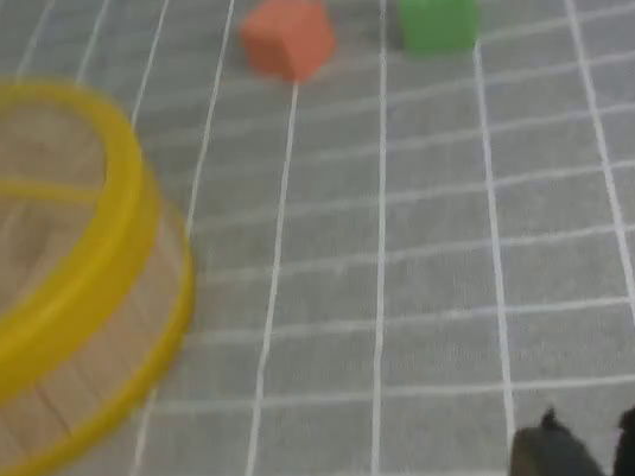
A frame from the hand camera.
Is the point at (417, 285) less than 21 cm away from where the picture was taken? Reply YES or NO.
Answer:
NO.
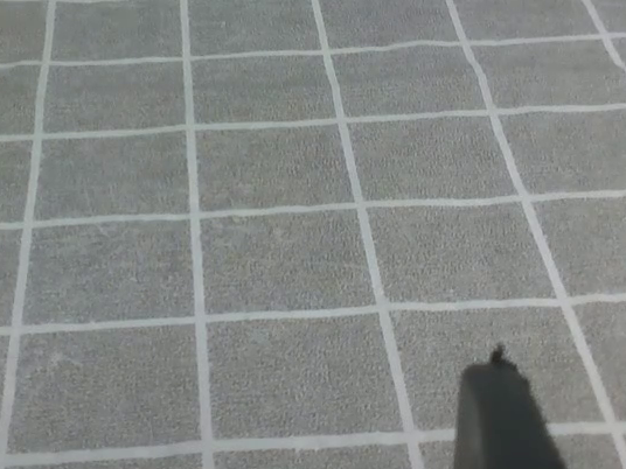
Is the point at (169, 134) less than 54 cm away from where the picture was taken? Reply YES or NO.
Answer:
YES.
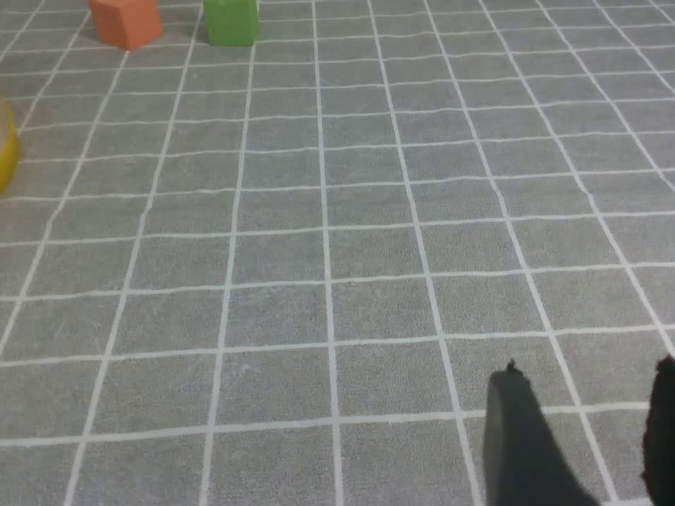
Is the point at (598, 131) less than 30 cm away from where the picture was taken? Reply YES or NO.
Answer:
NO.
